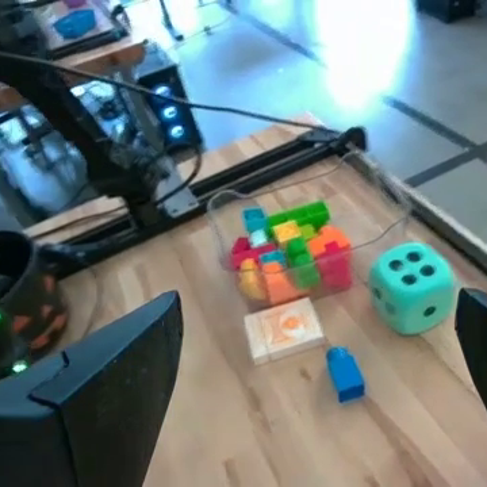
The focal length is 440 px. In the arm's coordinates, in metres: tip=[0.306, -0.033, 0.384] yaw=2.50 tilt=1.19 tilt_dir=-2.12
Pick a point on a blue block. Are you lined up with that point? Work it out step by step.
Blue block: pixel (346, 376)
Going straight down, the gripper lands: below the image
Offset right in the image ≈ -0.026 m
Offset up in the image ≈ 0.187 m
Image right, in the arm's axes = (cos(yaw), sin(yaw)) = (cos(2.50), sin(2.50)) = (-0.801, 0.598)
Image up, in the arm's axes = (-sin(yaw), cos(yaw)) = (-0.598, -0.801)
Move = offset right × image right + offset up × image up = -0.026 × (-0.801, 0.598) + 0.187 × (-0.598, -0.801) = (-0.091, -0.165) m
New position = tip + move = (0.306, -0.033) + (-0.091, -0.165) = (0.215, -0.198) m
Distance to move = √((-0.091)² + (-0.165)²) = 0.188 m
Lined up (within 0.02 m)? 0.188 ≥ 0.02, so no
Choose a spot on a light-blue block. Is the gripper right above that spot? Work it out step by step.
Light-blue block: pixel (413, 282)
Going straight down, the gripper lands: below the image
Offset right in the image ≈ 0.064 m
Offset up in the image ≈ 0.276 m
Image right, in the arm's axes = (cos(yaw), sin(yaw)) = (cos(2.50), sin(2.50)) = (-0.801, 0.598)
Image up, in the arm's axes = (-sin(yaw), cos(yaw)) = (-0.598, -0.801)
Move = offset right × image right + offset up × image up = 0.064 × (-0.801, 0.598) + 0.276 × (-0.598, -0.801) = (-0.216, -0.183) m
New position = tip + move = (0.306, -0.033) + (-0.216, -0.183) = (0.090, -0.216) m
Distance to move = √((-0.216)² + (-0.183)²) = 0.283 m
Lined up (within 0.02 m)? 0.283 ≥ 0.02, so no
